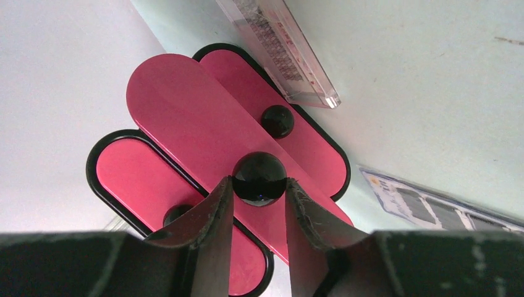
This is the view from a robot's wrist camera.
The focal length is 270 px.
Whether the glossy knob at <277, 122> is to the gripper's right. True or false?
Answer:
True.
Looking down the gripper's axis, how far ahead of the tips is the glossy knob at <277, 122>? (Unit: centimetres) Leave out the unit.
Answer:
9.0
